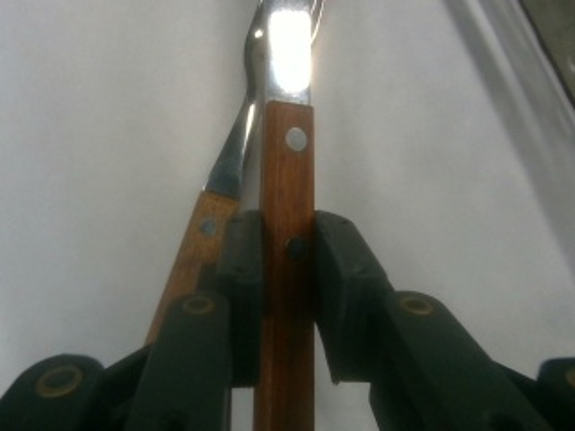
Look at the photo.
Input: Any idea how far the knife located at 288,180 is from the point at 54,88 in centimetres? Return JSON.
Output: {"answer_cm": 10.6}
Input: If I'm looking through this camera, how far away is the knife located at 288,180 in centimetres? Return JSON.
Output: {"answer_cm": 8.6}
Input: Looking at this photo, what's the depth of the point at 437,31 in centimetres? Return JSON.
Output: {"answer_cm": 14.8}
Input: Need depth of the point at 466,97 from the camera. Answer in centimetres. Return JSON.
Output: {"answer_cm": 14.6}
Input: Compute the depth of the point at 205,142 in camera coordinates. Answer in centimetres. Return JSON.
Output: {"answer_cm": 13.8}
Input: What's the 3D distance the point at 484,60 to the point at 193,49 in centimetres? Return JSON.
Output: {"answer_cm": 10.6}
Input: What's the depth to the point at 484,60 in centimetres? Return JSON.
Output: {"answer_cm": 14.8}
